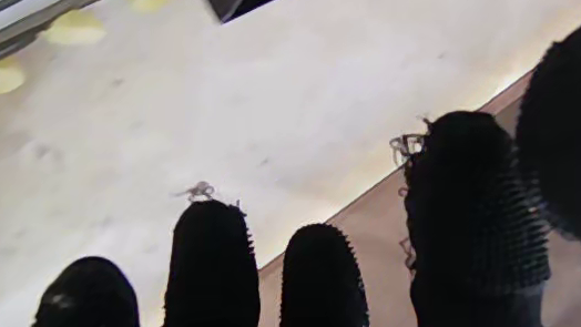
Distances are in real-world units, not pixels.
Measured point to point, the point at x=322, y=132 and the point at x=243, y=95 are eighty-three millimetres apart.
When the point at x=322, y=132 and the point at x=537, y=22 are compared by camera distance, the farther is the point at x=537, y=22.
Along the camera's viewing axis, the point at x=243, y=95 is five hundred ninety-seven millimetres out.
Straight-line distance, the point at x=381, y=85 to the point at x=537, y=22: two hundred twenty-eight millimetres.
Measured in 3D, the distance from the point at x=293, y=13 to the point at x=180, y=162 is one hundred ninety-two millimetres.
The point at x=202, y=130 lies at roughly five hundred eighty-one millimetres from the camera.
